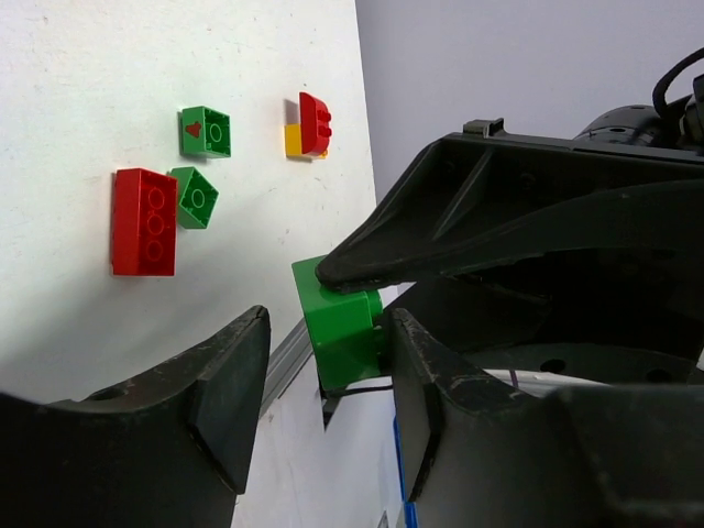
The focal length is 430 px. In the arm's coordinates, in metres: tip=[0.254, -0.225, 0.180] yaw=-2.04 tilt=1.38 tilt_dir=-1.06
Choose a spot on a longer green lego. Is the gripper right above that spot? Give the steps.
Longer green lego: pixel (345, 338)
Spot straight below the gripper: (6, 310)
Gap right in the image: about -0.014 m, after correcting for the viewing angle (in raw pixels, the point is right of the landing spot)
Gap up in the image: about -0.005 m
Image right, in the arm's axes = (cos(yaw), sin(yaw)) = (cos(-2.04), sin(-2.04)) = (-0.452, -0.892)
Image up, in the arm's axes = (-sin(yaw), cos(yaw)) = (0.892, -0.452)
Move = gap right * image right + gap up * image up = -0.014 * (-0.452, -0.892) + (-0.005) * (0.892, -0.452) = (0.002, 0.015) m
Target = tip + move = (0.254, -0.225) + (0.002, 0.015) = (0.256, -0.210) m
Length of the move = sqrt(0.002^2 + 0.015^2) = 0.015 m
Lined up (within 0.02 m)? 0.015 < 0.02, so yes
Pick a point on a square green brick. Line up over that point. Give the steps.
Square green brick: pixel (204, 125)
Spot straight below the gripper: (6, 310)
Gap right in the image: about 0.107 m
Gap up in the image: about 0.128 m
Image right, in the arm's axes = (cos(yaw), sin(yaw)) = (cos(-2.04), sin(-2.04)) = (-0.452, -0.892)
Image up, in the arm's axes = (-sin(yaw), cos(yaw)) = (0.892, -0.452)
Move = gap right * image right + gap up * image up = 0.107 * (-0.452, -0.892) + 0.128 * (0.892, -0.452) = (0.066, -0.153) m
Target = tip + move = (0.254, -0.225) + (0.066, -0.153) = (0.320, -0.378) m
Length of the move = sqrt(0.066^2 + (-0.153)^2) = 0.167 m
Lined up before the move (within 0.02 m)? 0.167 >= 0.02, so no
